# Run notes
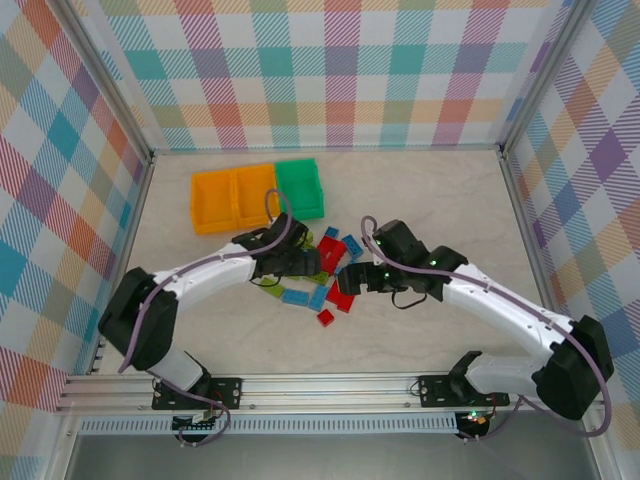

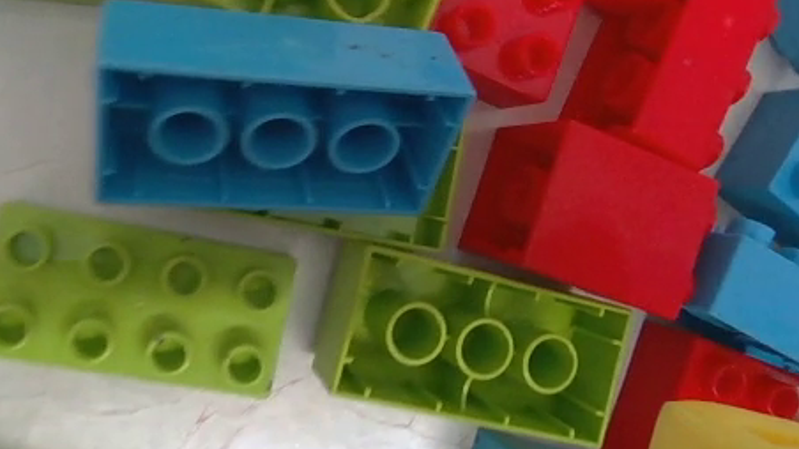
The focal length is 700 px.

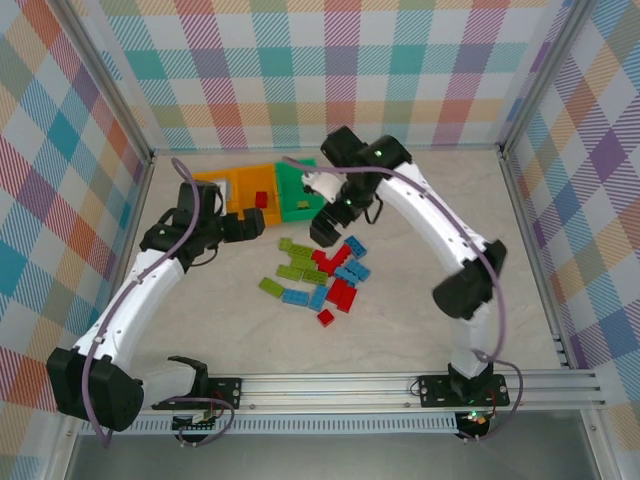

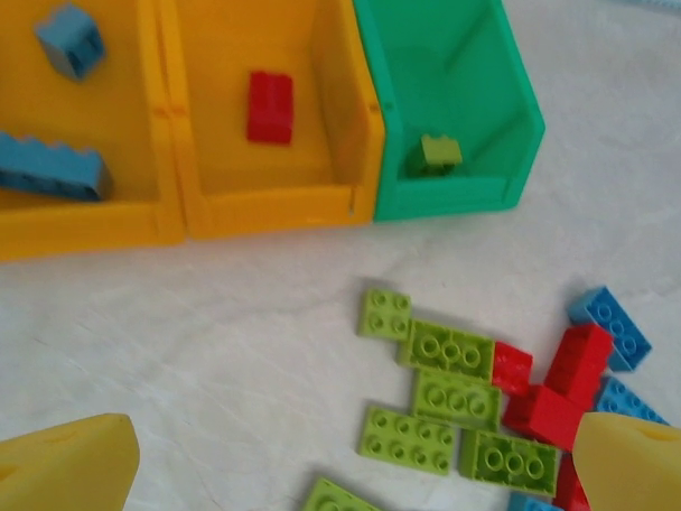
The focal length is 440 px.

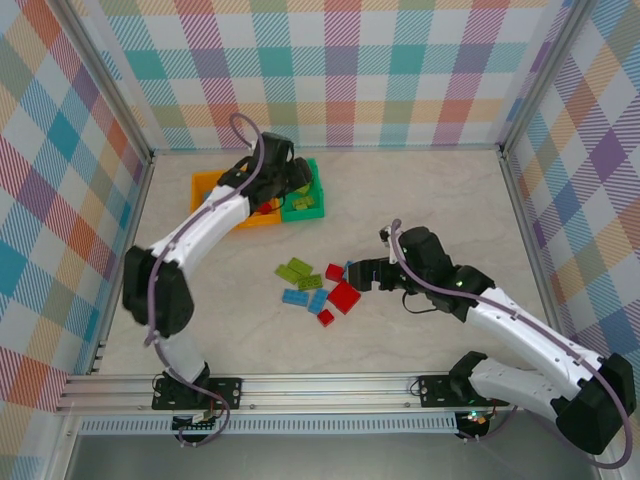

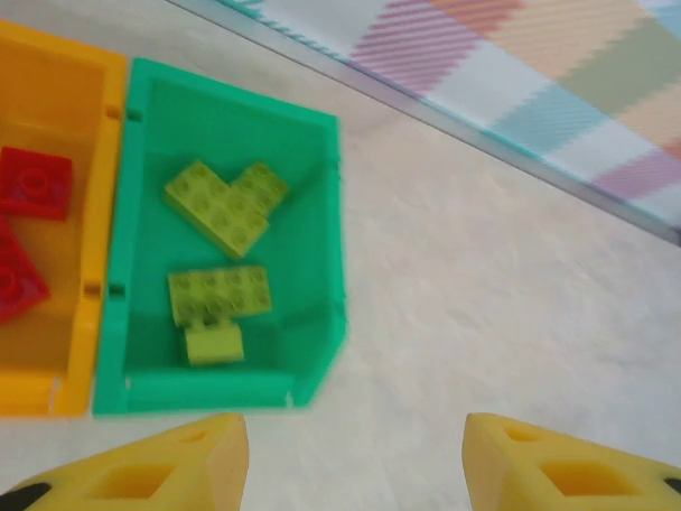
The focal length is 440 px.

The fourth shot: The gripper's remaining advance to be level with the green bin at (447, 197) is 23.5 cm.
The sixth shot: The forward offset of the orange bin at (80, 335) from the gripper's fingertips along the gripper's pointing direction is 9.0 cm.
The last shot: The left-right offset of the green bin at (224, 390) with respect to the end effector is 7.1 cm left.
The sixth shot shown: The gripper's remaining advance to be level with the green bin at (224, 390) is 12.2 cm.
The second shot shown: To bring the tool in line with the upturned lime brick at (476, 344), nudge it right.
